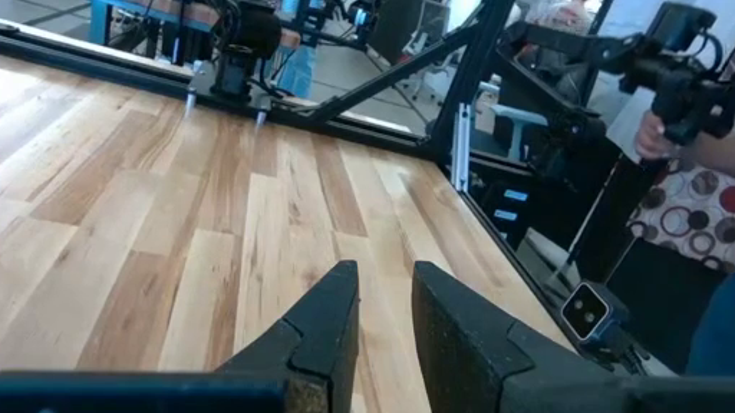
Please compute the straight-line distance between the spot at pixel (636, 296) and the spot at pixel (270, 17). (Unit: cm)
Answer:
213 cm.
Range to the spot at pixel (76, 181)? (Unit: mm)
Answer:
418 mm.
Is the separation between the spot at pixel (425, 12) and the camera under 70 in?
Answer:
No.
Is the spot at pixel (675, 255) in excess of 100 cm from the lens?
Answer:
Yes.
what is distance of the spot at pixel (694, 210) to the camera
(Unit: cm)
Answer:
193 cm.
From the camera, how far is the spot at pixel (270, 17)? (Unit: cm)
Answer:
68 cm.
